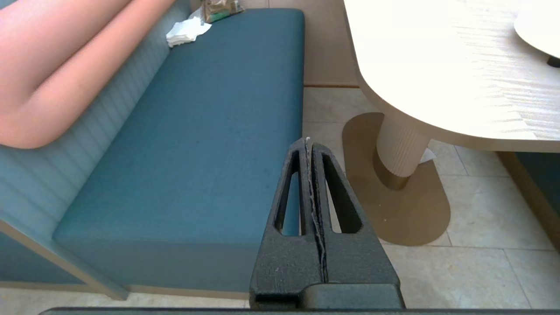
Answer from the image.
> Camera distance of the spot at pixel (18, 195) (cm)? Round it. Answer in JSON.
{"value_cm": 51}
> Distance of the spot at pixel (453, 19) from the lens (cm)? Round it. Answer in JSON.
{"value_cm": 54}
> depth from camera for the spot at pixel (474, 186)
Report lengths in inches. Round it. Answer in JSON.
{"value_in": 47}
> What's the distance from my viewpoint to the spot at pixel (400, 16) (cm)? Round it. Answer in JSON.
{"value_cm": 55}
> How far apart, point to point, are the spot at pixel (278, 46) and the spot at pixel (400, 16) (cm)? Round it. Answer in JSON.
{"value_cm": 58}
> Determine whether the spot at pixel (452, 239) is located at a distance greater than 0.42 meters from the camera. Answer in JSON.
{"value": true}
